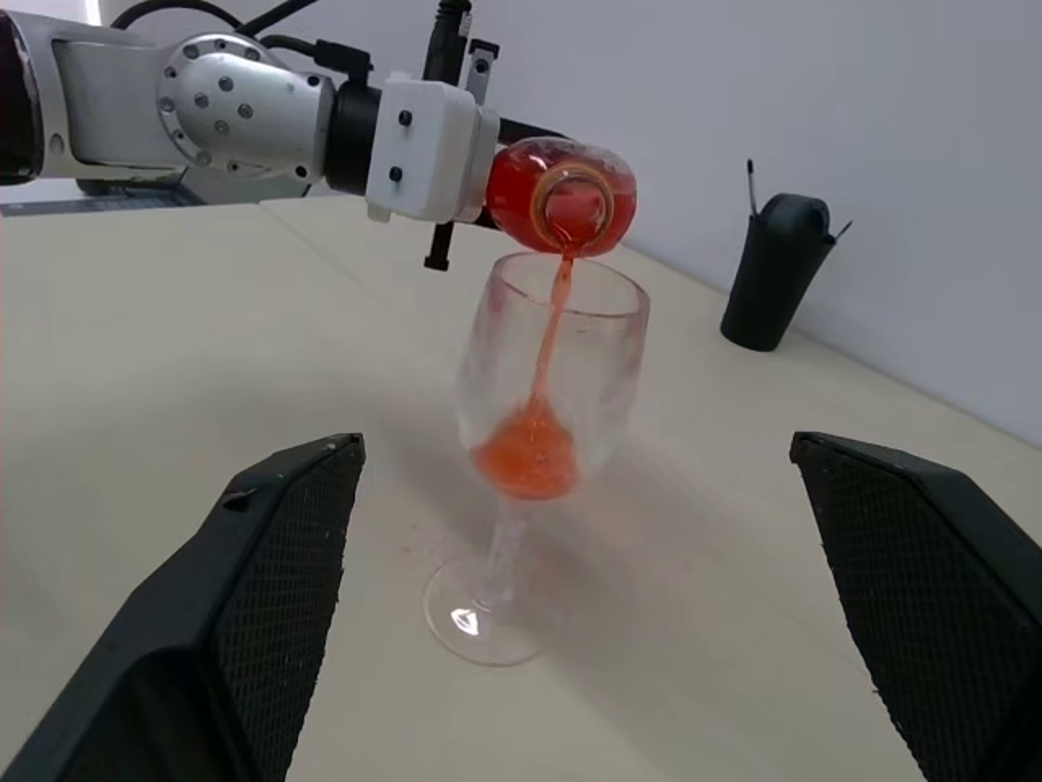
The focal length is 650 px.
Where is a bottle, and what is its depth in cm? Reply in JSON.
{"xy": [562, 194], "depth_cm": 24.0}
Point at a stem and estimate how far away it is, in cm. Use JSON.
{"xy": [500, 566], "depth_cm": 31.3}
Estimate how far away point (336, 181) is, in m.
0.284
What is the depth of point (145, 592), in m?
0.062
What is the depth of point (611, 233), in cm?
24.8
